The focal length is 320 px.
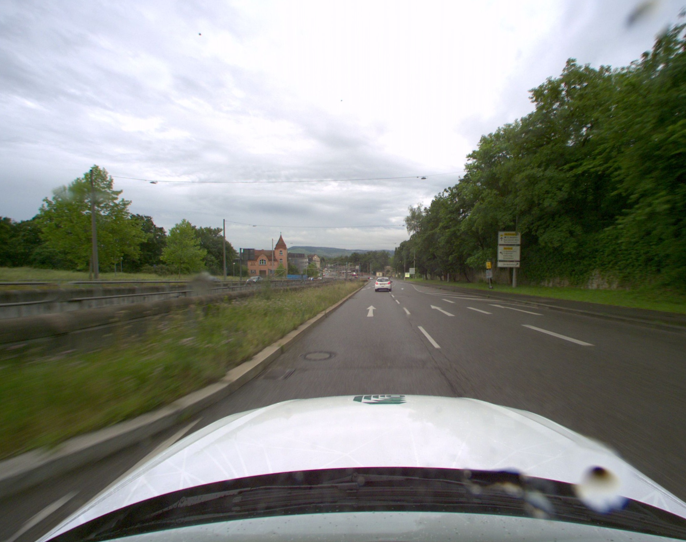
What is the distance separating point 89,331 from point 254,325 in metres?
2.72

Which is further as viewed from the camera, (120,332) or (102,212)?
(102,212)

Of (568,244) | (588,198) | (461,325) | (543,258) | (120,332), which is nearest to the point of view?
(120,332)

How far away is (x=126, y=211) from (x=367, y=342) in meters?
41.0

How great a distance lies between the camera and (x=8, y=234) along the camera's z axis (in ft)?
198

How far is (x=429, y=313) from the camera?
39.9 feet

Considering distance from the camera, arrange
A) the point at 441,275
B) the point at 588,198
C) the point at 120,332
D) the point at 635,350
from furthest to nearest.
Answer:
the point at 441,275, the point at 588,198, the point at 635,350, the point at 120,332

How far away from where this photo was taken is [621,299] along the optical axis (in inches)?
547

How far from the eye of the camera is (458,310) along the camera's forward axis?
13103mm

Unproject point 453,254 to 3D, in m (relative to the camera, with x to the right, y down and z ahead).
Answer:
(17.11, -2.53, 46.69)

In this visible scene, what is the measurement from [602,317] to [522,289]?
12.6 m

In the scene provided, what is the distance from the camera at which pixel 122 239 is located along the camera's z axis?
39.6m

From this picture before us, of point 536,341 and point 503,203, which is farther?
point 503,203

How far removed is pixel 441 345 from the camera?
6.48m

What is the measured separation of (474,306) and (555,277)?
1555cm

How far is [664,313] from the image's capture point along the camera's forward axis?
956 centimetres

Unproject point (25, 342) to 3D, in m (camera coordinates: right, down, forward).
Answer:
(-3.72, 0.84, 4.16)

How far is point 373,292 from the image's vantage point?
30056 millimetres

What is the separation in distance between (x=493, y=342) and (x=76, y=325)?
23.9 feet

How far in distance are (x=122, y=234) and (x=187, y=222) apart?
16547 millimetres

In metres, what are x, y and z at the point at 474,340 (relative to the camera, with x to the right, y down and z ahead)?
(3.00, 1.56, 6.83)

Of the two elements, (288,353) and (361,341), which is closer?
(288,353)

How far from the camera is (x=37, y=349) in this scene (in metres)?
3.88
